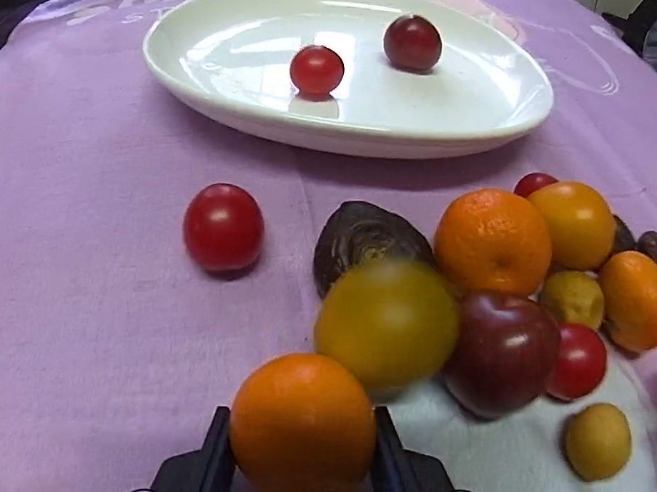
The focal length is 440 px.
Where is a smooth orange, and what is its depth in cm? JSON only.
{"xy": [302, 428], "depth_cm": 9.6}
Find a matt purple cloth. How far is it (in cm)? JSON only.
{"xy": [21, 285], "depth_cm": 15.8}
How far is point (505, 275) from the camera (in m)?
0.141
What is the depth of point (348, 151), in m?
0.183
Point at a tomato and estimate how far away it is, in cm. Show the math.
Location: (222, 227)
Edge pixels: (220, 275), (225, 183)
Size in pixels = sqrt((225 - 220)^2 + (275 - 183)^2) = 92 px
Physical size: about 3.4 cm
Depth = focal length * physical size / size in pixels = 440 * 3.4 / 92 = 16.3 cm
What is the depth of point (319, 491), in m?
0.101
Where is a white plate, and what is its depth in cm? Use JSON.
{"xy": [514, 128], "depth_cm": 17.5}
